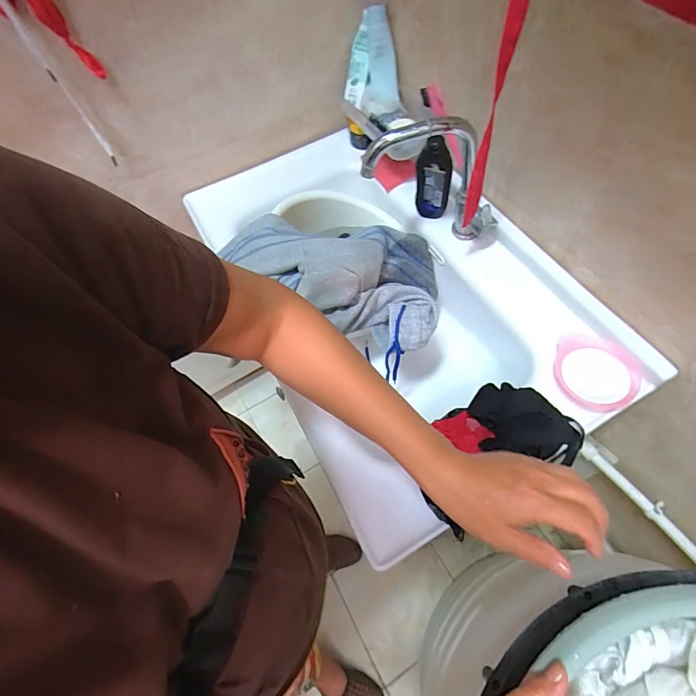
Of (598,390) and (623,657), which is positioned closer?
(623,657)

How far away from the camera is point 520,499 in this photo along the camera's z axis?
1.082 ft

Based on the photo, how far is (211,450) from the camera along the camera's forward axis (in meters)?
0.301

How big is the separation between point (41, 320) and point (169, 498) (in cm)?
12.6

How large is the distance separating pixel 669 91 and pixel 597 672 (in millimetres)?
569

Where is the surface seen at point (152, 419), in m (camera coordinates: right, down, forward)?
(-0.121, 0.044, 0.264)

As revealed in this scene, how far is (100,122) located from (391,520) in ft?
2.591

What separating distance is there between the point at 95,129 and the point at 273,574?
72.3 centimetres

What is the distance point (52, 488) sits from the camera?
20.8 cm

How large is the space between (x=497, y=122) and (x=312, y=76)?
400 millimetres

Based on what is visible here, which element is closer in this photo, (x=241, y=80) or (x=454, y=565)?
(x=241, y=80)

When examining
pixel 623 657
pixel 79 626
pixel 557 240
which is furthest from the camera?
pixel 557 240

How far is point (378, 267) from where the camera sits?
2.196 feet

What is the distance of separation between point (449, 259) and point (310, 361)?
0.483 m

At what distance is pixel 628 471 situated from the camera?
768 millimetres

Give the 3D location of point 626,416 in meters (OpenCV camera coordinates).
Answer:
(0.488, 0.119, 0.703)

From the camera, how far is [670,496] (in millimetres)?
712

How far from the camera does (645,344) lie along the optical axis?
0.590 meters

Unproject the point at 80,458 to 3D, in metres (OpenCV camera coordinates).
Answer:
(-0.137, 0.056, 0.219)

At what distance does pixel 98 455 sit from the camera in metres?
0.226

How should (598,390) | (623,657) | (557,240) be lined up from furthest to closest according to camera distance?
1. (557,240)
2. (598,390)
3. (623,657)

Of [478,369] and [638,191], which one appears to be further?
[478,369]

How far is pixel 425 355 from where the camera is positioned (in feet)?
2.697
